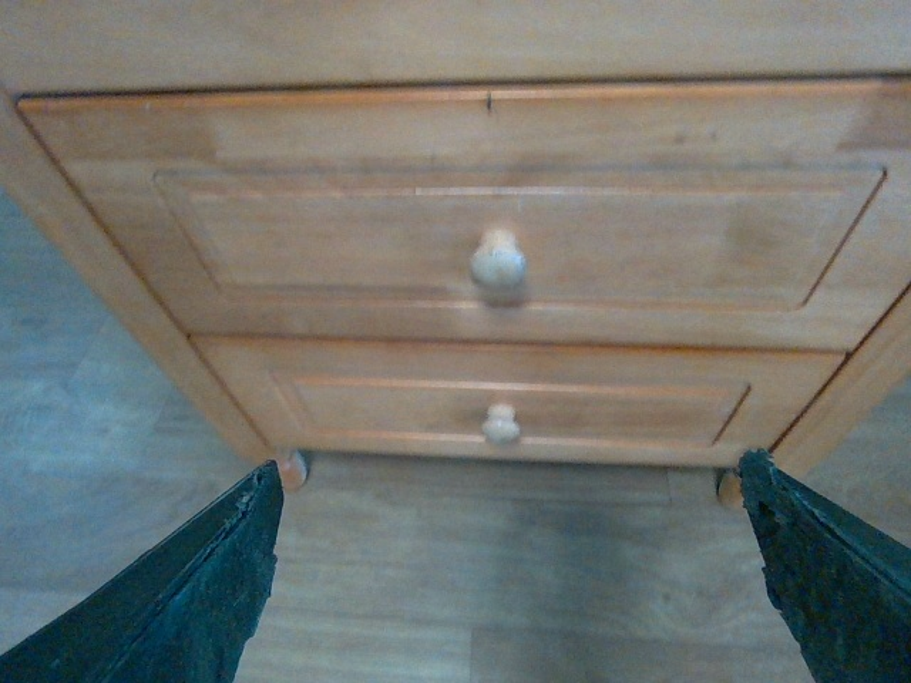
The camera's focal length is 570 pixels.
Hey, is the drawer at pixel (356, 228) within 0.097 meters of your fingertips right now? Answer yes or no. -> no
